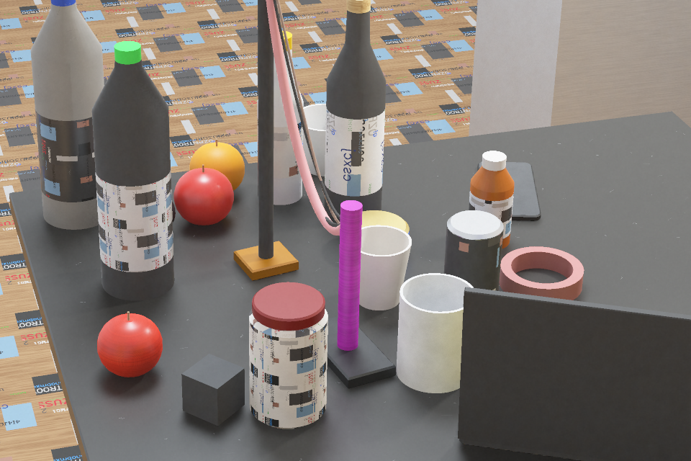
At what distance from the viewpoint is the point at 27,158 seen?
13.020 ft

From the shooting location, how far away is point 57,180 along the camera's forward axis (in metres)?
2.08

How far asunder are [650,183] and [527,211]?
0.21 meters

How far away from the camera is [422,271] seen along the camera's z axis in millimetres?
2039

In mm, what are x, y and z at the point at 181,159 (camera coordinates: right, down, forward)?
(-398, -172, 3984)

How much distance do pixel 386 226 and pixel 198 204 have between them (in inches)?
10.44

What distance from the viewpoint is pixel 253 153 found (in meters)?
4.02

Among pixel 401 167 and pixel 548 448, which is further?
pixel 401 167

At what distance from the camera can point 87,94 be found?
2.03 m

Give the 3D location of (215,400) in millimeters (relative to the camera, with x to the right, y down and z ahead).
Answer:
(-138, 180, 1735)

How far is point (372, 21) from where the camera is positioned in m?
4.78

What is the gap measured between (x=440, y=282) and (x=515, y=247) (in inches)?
11.33

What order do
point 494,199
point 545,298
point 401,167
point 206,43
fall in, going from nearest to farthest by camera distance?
1. point 545,298
2. point 494,199
3. point 401,167
4. point 206,43

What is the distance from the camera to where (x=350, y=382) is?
1810 millimetres

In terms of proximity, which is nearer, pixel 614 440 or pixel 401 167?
pixel 614 440

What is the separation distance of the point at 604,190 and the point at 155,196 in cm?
66.5

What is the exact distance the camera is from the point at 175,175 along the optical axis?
88.54 inches
